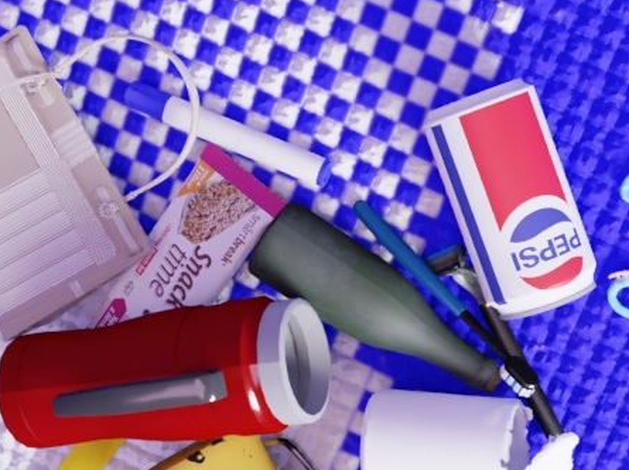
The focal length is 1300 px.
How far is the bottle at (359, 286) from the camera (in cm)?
82.1
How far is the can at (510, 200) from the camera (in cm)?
77.9
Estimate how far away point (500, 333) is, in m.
0.815
